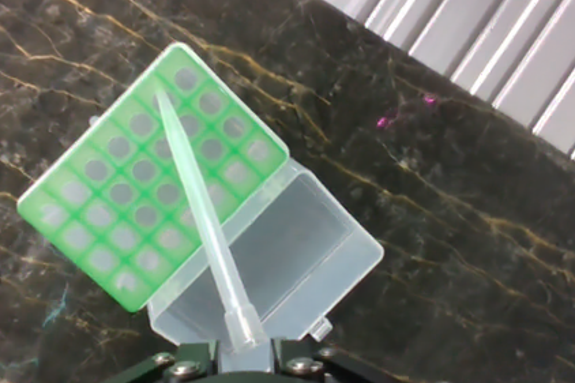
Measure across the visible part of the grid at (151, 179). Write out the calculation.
Physical size ≈ 12.3 cm
Edge pixels: (72, 260), (234, 96)
Size in pixels = √((234 - 72)² + (260 - 96)²) = 231 px
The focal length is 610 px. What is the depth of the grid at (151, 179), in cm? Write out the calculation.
Distance from the camera = focal length · physical size / size in pixels = 610 · 12.3 / 231 = 32.5 cm
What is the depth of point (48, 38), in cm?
43.7
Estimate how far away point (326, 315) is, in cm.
48.4
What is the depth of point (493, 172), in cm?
48.2
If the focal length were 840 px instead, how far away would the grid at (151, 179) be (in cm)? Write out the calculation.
Distance from the camera = focal length · physical size / size in pixels = 840 · 12.3 / 231 = 44.7 cm
